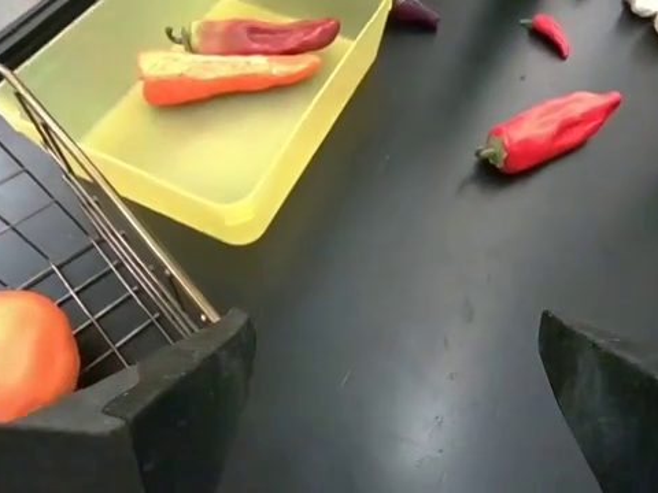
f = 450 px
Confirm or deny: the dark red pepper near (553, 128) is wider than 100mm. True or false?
False.
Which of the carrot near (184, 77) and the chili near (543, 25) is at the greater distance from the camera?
The chili.
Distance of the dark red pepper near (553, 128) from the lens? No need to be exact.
345mm.
